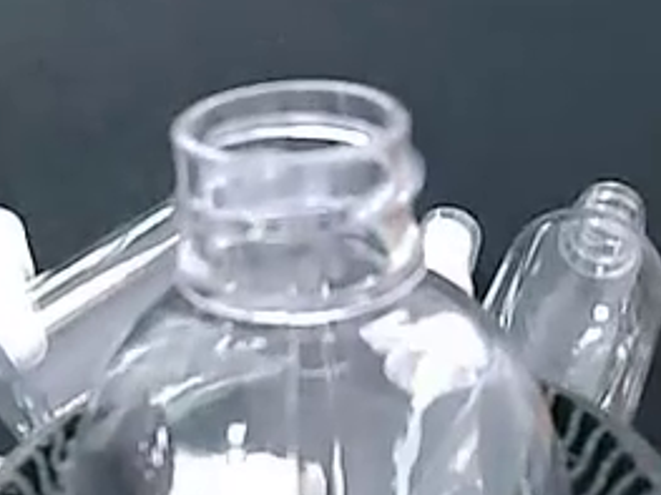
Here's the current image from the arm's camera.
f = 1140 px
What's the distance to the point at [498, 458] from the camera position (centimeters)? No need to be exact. 11 cm
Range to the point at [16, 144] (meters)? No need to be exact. 0.41 m
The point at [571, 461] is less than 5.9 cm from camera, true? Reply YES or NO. NO
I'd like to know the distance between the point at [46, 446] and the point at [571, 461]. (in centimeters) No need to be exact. 5 cm
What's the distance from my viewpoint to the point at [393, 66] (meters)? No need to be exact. 0.45 m
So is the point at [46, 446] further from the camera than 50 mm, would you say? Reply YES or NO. YES
